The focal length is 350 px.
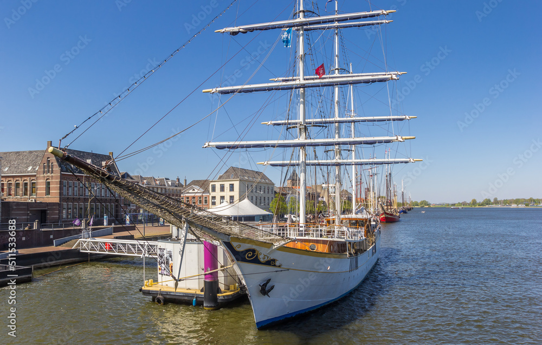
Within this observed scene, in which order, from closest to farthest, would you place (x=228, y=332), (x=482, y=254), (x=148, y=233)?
(x=228, y=332) < (x=482, y=254) < (x=148, y=233)

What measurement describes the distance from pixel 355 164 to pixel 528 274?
1822cm

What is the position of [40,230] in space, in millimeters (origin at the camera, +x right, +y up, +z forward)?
(-20882, -5300, 31625)

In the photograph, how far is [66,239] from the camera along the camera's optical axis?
108 ft

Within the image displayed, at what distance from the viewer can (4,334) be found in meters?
13.9

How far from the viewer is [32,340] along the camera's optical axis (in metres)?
13.4

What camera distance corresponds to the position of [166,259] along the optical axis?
62.6 feet

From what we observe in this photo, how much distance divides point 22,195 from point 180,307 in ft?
136

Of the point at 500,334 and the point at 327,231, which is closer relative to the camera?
the point at 500,334

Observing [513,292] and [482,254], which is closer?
[513,292]

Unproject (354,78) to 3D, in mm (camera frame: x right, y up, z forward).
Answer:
(5331, 6004, 22234)

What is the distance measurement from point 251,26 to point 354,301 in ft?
57.8

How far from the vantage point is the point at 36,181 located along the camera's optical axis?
4562 cm

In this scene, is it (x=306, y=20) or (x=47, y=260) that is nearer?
(x=306, y=20)

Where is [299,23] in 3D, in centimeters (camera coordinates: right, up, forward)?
(175, 901, 2103)

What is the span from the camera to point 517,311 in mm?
17078

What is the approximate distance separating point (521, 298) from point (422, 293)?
5.02 m

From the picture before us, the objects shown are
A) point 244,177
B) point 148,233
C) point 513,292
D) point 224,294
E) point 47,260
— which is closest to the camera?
point 224,294

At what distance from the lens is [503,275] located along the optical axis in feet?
80.4

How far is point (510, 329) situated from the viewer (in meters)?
15.0

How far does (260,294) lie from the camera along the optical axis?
533 inches

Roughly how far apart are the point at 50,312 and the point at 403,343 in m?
15.9

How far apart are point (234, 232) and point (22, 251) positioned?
24706mm
